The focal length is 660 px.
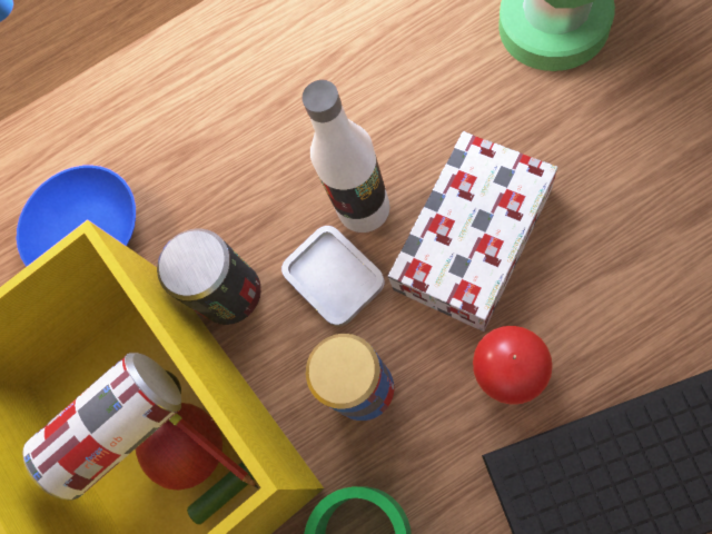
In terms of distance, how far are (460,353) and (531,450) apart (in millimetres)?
118

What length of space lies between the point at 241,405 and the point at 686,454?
413mm

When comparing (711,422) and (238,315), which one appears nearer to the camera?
(711,422)

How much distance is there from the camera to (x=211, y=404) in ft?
1.745

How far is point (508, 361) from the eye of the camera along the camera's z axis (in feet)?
1.975

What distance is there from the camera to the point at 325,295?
72.2cm

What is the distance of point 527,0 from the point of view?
2.378ft

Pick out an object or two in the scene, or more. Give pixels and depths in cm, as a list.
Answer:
- bottle [345,160]: 59.5 cm
- can [208,276]: 63.4 cm

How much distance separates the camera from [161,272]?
644mm

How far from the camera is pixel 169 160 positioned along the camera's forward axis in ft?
2.669

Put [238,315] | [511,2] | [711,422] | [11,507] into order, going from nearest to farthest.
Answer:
1. [11,507]
2. [711,422]
3. [238,315]
4. [511,2]

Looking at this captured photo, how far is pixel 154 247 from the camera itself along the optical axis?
779 millimetres

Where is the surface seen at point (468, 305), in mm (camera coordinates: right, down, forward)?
(110, 38, 640)

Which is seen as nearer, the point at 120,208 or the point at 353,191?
the point at 353,191

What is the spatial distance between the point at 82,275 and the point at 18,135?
0.329 metres

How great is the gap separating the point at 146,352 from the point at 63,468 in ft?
0.669

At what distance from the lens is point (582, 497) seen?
1.986 feet

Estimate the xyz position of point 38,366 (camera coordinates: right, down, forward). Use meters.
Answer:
(-0.341, 0.107, 0.716)
